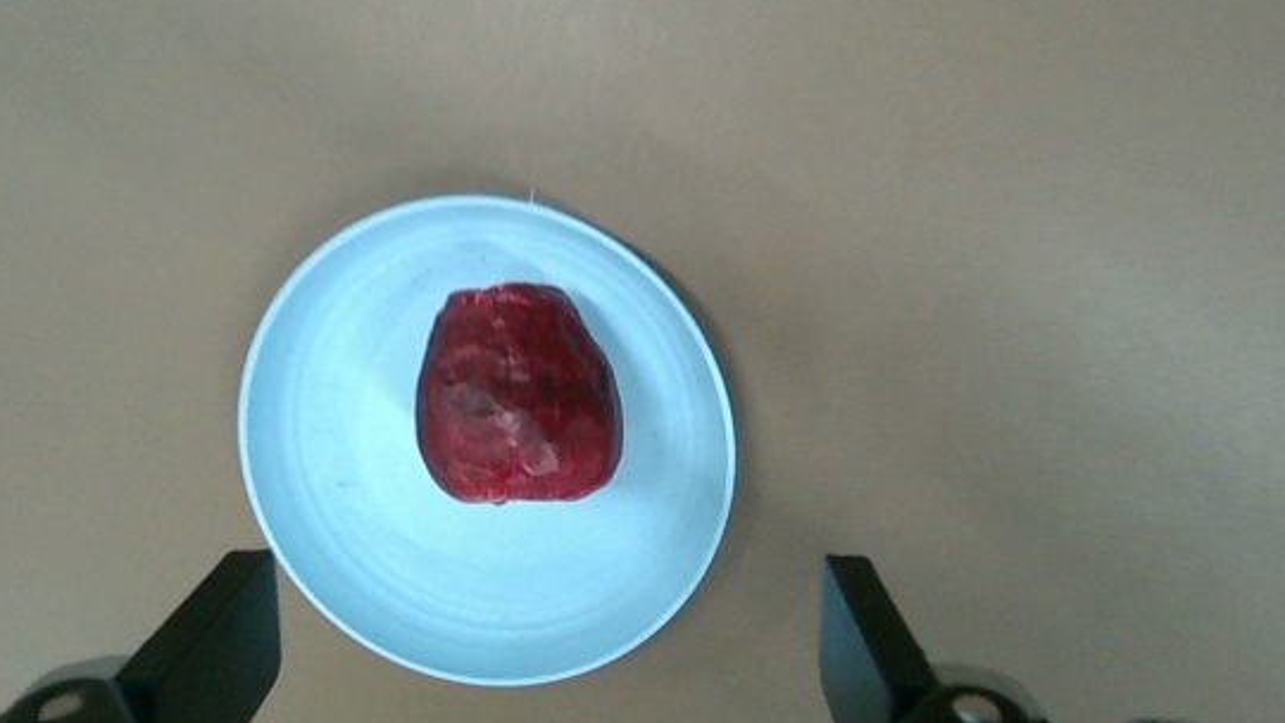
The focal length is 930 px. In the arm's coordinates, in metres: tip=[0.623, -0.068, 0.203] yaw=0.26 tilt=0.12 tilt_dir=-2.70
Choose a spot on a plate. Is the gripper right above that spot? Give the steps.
Plate: at (522, 593)
Going straight down, the gripper lands at: (641, 365)
Error right in the picture ≈ -0.051 m
Error up in the picture ≈ -0.099 m
Picture right, in the arm's axes = (cos(yaw), sin(yaw)) = (cos(0.26), sin(0.26)) = (0.966, 0.257)
Picture up, in the arm's axes = (-sin(yaw), cos(yaw)) = (-0.257, 0.966)
Move = error right × picture right + error up × picture up = -0.051 × (0.966, 0.257) + (-0.099) × (-0.257, 0.966) = (-0.024, -0.109) m
New position = tip + move = (0.623, -0.068) + (-0.024, -0.109) = (0.599, -0.177) m
Length of the move = √((-0.024)² + (-0.109)²) = 0.112 m
Lined up (within 0.02 m)? 0.112 ≥ 0.02, so no
